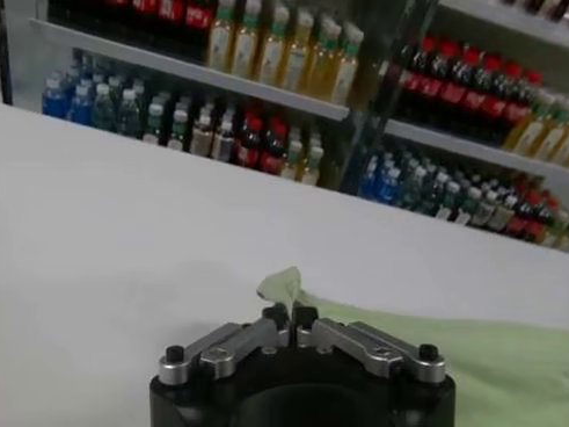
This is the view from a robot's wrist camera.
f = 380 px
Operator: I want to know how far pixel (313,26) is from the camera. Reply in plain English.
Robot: Around 111.6 cm.
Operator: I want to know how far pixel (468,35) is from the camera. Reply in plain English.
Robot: Around 136.0 cm.
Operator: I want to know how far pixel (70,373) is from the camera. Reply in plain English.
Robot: Around 19.9 cm.
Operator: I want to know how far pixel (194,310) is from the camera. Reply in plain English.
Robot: Around 26.0 cm.
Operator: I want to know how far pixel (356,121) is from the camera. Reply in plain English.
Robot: Around 110.7 cm.
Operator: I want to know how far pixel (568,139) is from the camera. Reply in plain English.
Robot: Around 125.7 cm.
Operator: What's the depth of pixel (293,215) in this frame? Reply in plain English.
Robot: Close to 40.0 cm.
